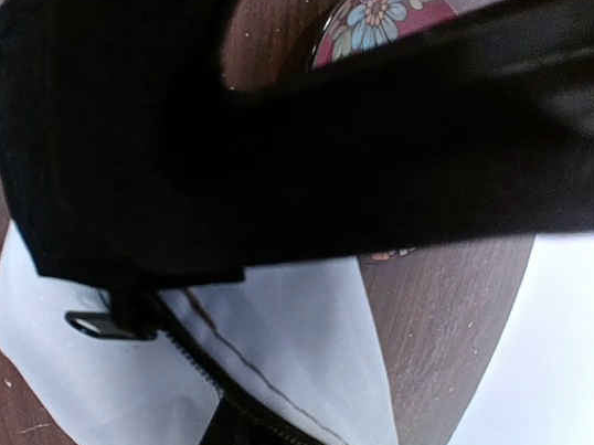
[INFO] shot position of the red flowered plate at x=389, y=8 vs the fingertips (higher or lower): higher
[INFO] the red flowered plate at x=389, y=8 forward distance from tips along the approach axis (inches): 5
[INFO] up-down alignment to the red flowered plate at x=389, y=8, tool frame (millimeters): up: 106
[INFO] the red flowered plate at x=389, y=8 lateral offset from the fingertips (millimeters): right: 64
